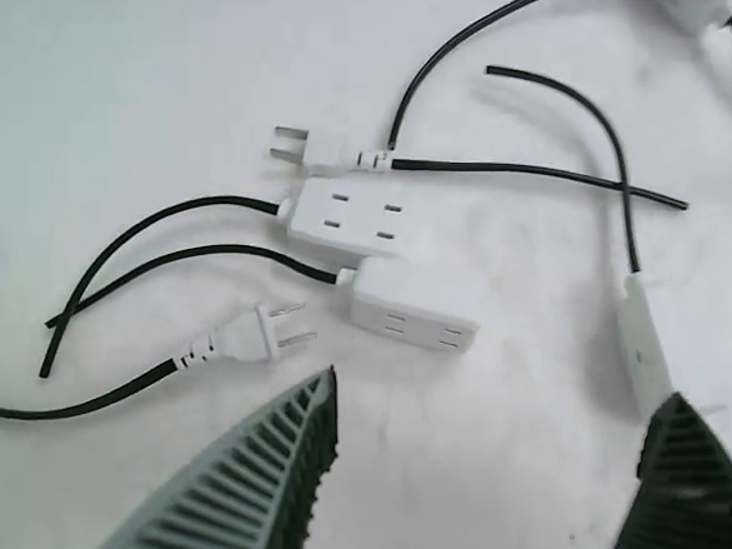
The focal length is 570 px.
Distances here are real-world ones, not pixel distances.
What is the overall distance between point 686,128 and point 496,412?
13.6 cm

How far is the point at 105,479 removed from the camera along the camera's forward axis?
0.199 meters

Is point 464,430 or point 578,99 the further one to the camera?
point 578,99

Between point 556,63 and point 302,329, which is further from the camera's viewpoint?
point 556,63

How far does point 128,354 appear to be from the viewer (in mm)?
212

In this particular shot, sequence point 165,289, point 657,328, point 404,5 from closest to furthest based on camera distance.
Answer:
point 657,328 → point 165,289 → point 404,5

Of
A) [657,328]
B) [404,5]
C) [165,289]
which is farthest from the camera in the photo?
[404,5]

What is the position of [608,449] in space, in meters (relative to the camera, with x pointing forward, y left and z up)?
(0.201, -0.085, -0.061)

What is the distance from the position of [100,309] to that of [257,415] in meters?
0.136

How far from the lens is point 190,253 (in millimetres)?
219

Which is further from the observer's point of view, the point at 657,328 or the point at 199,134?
the point at 199,134

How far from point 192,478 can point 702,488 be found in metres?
0.082

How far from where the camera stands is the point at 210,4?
0.251 m

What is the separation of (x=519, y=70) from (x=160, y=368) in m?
0.182

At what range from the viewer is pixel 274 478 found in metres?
0.095

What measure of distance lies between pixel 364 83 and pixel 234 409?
14.3cm

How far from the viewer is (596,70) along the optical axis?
0.237 meters

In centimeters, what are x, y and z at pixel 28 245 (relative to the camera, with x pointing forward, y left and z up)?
(22.5, 13.4, 1.1)

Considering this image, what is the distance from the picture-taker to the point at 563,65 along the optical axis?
0.239 meters

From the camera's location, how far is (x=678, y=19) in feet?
0.783

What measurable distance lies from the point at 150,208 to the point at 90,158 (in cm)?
3.5

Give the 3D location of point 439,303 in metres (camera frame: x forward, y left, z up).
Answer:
(0.190, -0.024, -0.010)

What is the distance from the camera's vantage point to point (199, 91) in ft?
0.799
